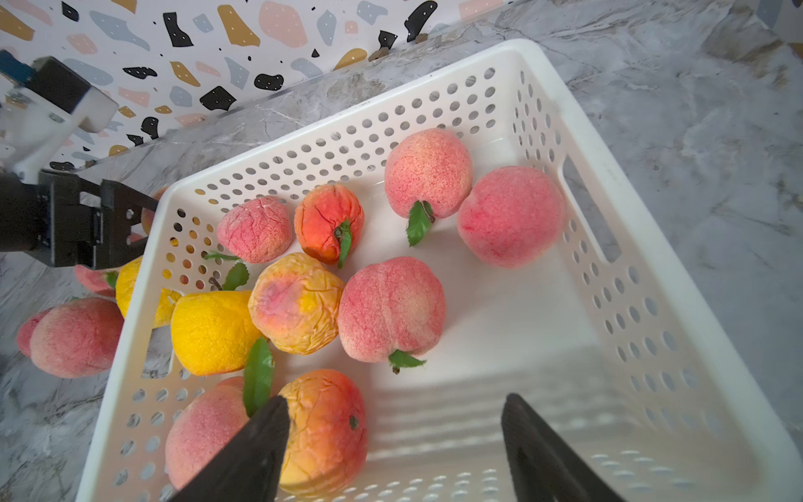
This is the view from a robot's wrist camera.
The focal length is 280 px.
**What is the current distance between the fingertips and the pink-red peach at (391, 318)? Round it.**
around 3 in

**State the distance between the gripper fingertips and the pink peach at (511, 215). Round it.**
around 5 in

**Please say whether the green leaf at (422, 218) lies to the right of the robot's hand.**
yes

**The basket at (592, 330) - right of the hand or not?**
yes

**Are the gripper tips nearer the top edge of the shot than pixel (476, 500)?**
yes

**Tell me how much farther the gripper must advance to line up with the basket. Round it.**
around 3 in

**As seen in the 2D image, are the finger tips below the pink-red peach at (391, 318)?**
yes

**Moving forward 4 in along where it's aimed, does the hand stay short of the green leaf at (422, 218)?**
yes

